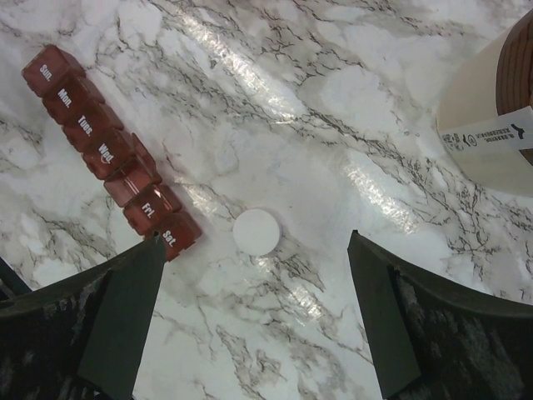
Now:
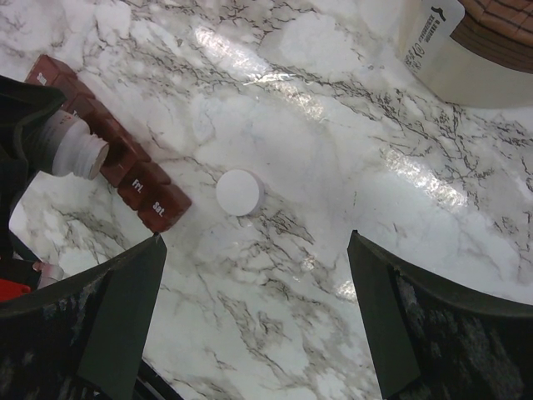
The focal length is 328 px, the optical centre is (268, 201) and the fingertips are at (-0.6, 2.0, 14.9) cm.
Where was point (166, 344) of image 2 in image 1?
[152, 373]
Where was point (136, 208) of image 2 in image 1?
[143, 233]
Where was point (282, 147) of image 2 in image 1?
[307, 192]
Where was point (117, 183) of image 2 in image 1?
[122, 202]
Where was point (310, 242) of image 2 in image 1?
[320, 290]
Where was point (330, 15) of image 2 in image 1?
[375, 73]
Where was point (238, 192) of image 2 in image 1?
[256, 231]
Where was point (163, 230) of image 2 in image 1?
[170, 259]
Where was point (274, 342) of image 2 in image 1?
[269, 381]
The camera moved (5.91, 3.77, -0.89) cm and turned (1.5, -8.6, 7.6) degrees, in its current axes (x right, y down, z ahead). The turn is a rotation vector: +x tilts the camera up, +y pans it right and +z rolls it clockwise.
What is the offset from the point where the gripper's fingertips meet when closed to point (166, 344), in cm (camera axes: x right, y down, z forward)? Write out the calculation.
Same point in image 1: (152, 373)
Lens distortion: small
Without the rotation = (152, 373) rotated by (-1.5, 8.6, -7.6) degrees = (227, 388)
Parallax in x = 227 - 166 = 61 px
Pixels from centre = 227 - 268 = -41 px
Depth = (focal length * move right - pixels from centre * move ahead) / parallax = (328 * 5.91 - (-41) * (-0.89)) / 61 = (1938.48 - 36.49) / 61 = 1901.99 / 61 = 31.2 cm
Right of the camera = (x - centre x) * depth / focal length = (166 - 268) * 31.2 / 328 = -9.7 cm
Down from the camera = (y - centre y) * depth / focal length = (344 - 201) * 31.2 / 328 = 13.6 cm
From the fingertips = (right, down, depth) - fingertips = (-9.7, 13.6, 31.2) - (-0.6, 2.0, 14.9) = (-9.1, 11.6, 16.3) cm
Between the fingers? no
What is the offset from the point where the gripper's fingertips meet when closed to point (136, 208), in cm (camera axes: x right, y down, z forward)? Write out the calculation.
Same point in image 1: (143, 233)
Lens distortion: small
Without the rotation = (143, 233) rotated by (-1.5, 8.6, -7.6) degrees = (202, 253)
Parallax in x = 202 - 136 = 66 px
Pixels from centre = 202 - 268 = -66 px
Depth = (focal length * move right - pixels from centre * move ahead) / parallax = (328 * 5.91 - (-66) * (-0.89)) / 66 = (1938.48 - 58.74) / 66 = 1879.74 / 66 = 28.5 cm
Right of the camera = (x - centre x) * depth / focal length = (136 - 268) * 28.5 / 328 = -11.5 cm
Down from the camera = (y - centre y) * depth / focal length = (208 - 201) * 28.5 / 328 = 0.6 cm
From the fingertips = (right, down, depth) - fingertips = (-11.5, 0.6, 28.5) - (-0.6, 2.0, 14.9) = (-10.9, -1.4, 13.6) cm
Between the fingers? no
